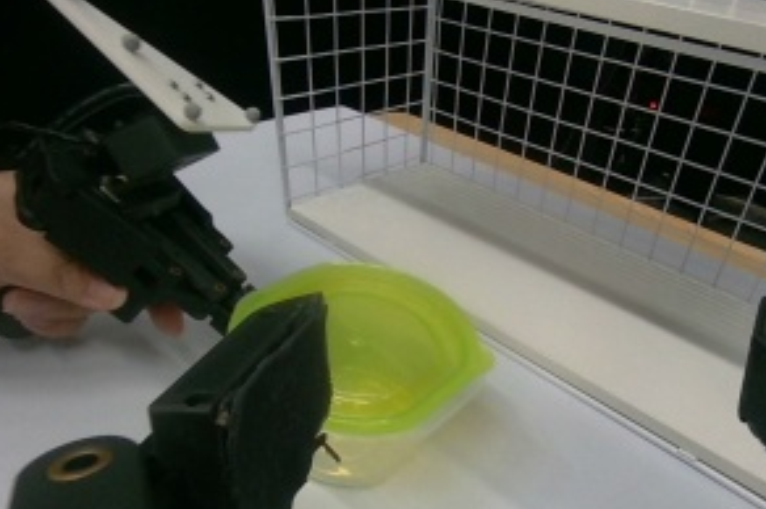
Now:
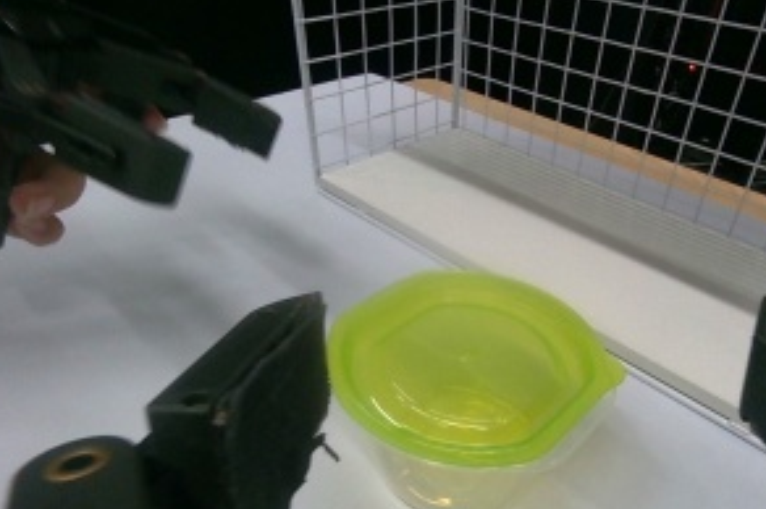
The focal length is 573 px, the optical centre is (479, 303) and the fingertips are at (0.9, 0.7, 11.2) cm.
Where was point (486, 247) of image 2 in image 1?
[450, 279]
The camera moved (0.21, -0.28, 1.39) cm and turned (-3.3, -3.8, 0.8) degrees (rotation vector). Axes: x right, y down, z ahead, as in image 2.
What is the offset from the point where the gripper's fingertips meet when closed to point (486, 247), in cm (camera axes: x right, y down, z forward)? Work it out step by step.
Same point in image 1: (450, 279)
Lens distortion: small
Without the rotation = (450, 279) rotated by (3.3, 3.8, -0.8) degrees = (487, 246)
Shift in x = 487 - 486 = 1 px, too small to triangulate
Depth by eye ~ 37.0 cm
Right of the camera = (x - centre x) * depth / focal length = (486 - 479) * 37.0 / 573 = 0.5 cm
Down from the camera = (y - centre y) * depth / focal length = (247 - 303) * 37.0 / 573 = -3.6 cm
Offset = (right, down, depth) - fingertips = (0.5, -3.6, 37.0) - (0.9, 0.7, 11.2) = (-0.4, -4.3, 25.8) cm
Is that point where the fingertips would close? no
